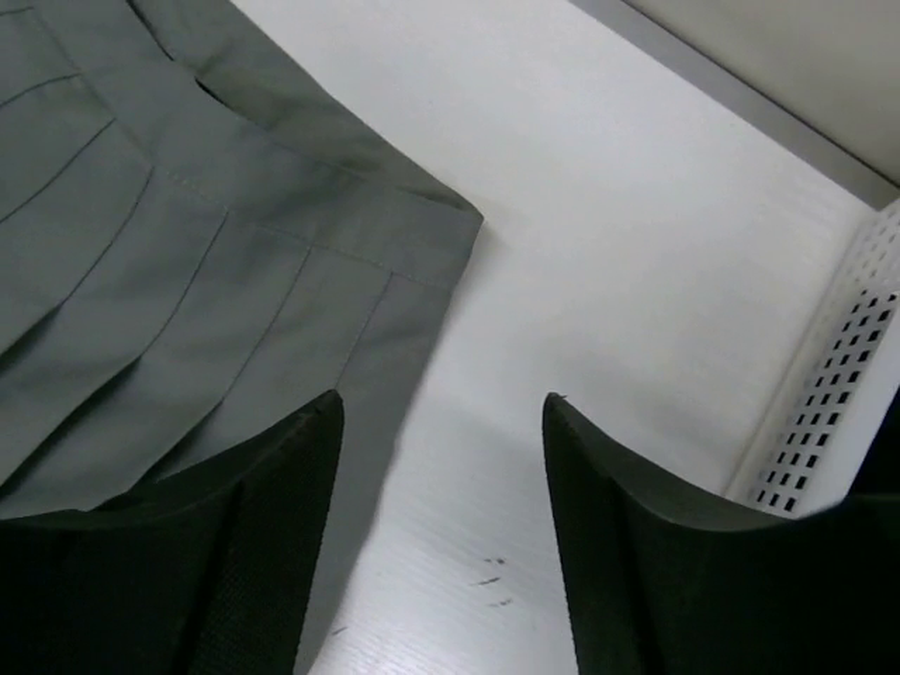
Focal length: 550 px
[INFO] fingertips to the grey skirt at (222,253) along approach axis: 12.7cm
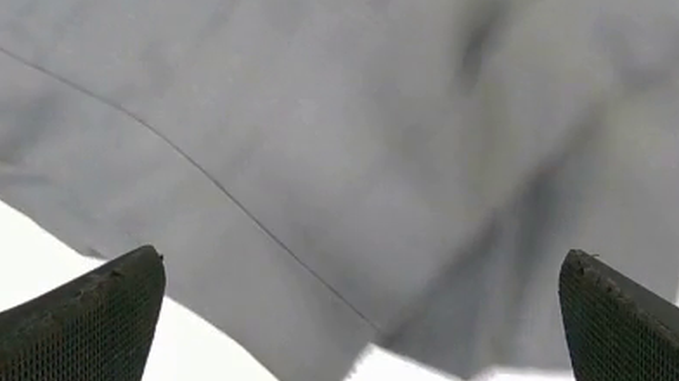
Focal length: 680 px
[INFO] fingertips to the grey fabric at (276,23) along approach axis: 13.5cm
